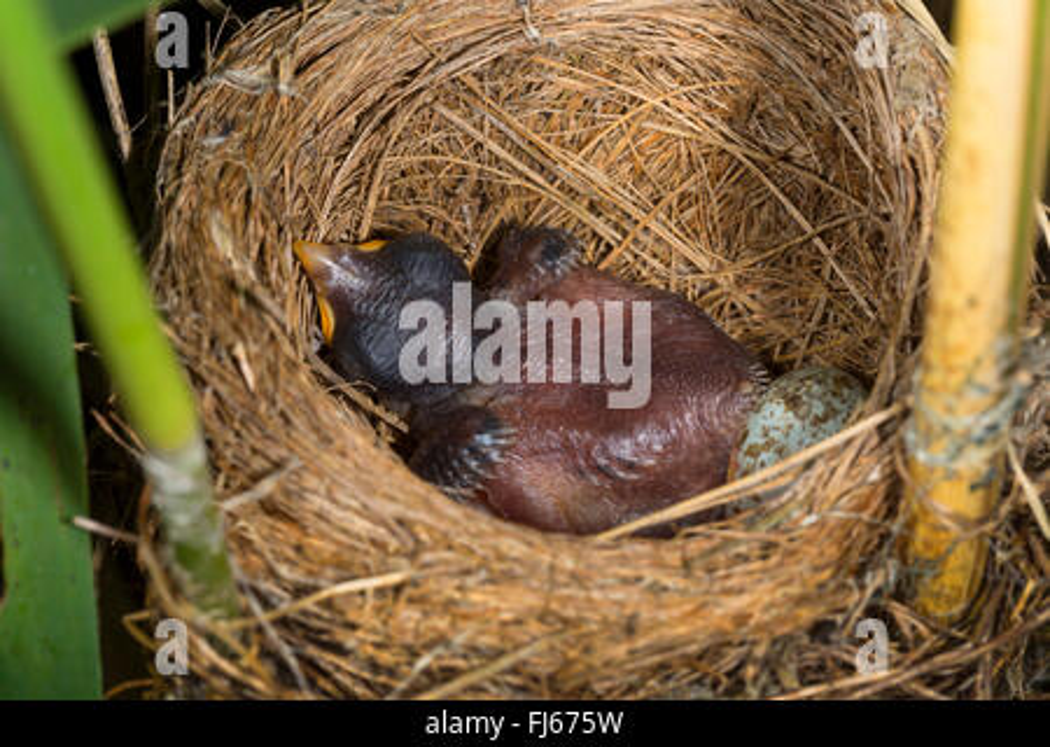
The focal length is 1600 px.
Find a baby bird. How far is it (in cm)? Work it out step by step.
Location: (549, 400)
Endpoints: (297, 250), (731, 451)
Size in the image = sqrt((731 - 297)^2 + (451 - 250)^2) = 478 px
Physical size ≈ 5.7 cm
Depth = focal length * physical size / size in the image = 1600 * 5.7 / 478 = 19.1 cm
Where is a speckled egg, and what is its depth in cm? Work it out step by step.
Location: (796, 416)
Endpoints: (729, 472), (852, 377)
Size in the image = sqrt((852 - 729)^2 + (472 - 377)^2) = 155 px
Physical size ≈ 1.8 cm
Depth = focal length * physical size / size in the image = 1600 * 1.8 / 155 = 18.6 cm
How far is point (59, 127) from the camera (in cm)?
12.0
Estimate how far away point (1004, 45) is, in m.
0.130
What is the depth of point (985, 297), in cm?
13.8
